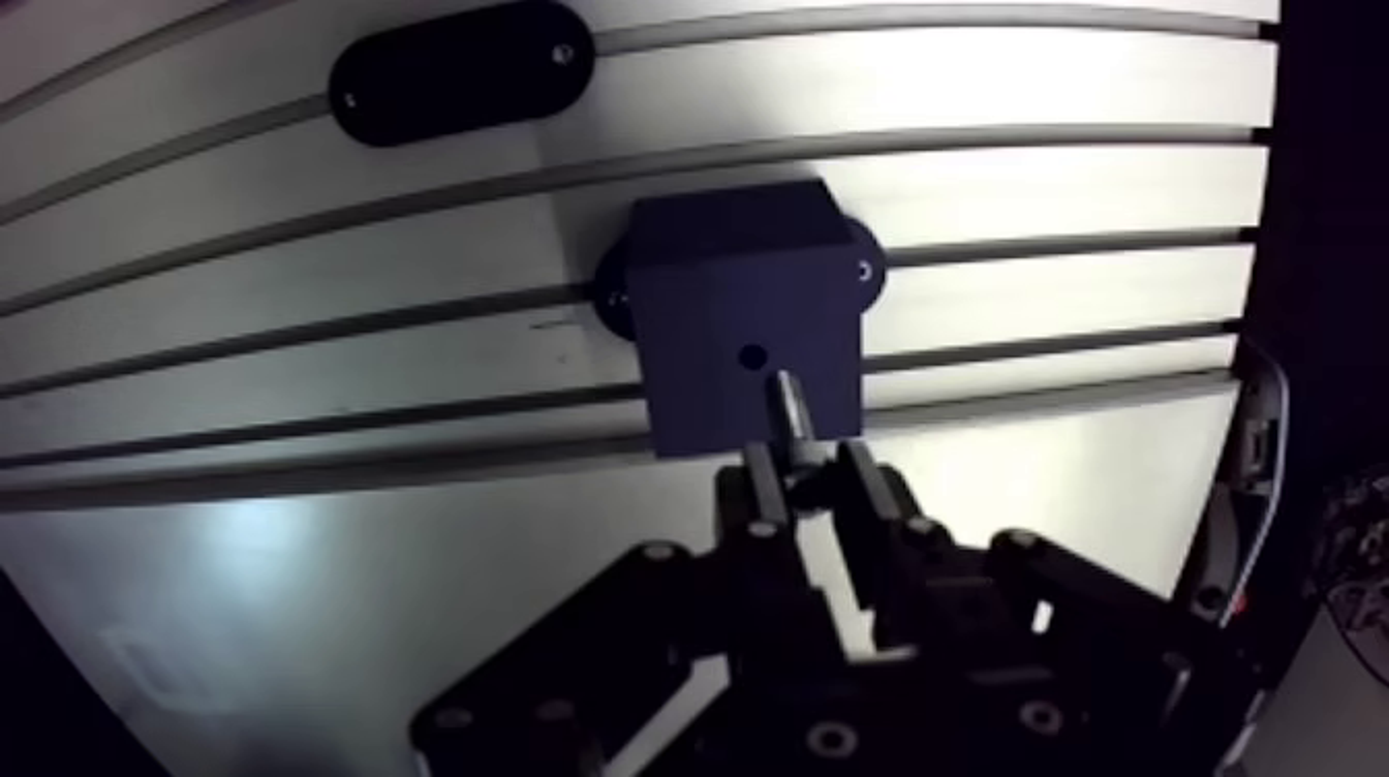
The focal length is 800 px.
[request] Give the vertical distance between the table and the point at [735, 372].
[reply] About 0.069 metres
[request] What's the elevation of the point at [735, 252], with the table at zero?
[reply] About 0.064 metres
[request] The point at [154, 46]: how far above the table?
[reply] About 0.000 metres
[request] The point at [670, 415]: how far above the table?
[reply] About 0.069 metres
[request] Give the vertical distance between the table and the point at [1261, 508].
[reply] About 0.022 metres
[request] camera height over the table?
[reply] About 0.301 metres
